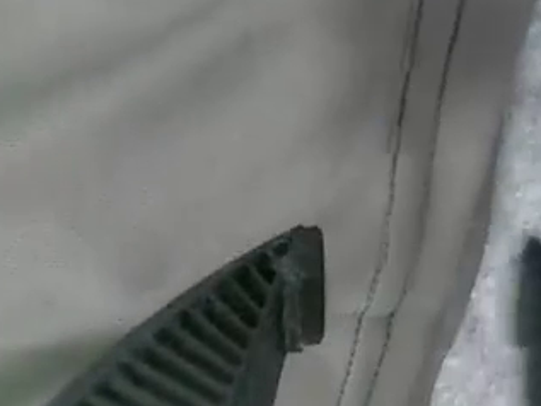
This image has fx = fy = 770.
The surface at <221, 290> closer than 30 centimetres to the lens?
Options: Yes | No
Yes
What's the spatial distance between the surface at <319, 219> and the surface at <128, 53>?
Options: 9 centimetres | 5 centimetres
5 centimetres
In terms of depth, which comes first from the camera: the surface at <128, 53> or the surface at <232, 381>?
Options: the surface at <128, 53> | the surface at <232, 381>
the surface at <232, 381>
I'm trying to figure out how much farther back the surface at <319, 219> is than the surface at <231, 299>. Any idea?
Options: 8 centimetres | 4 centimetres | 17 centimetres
4 centimetres
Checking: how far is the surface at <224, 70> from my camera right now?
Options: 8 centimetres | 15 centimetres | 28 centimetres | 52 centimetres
15 centimetres
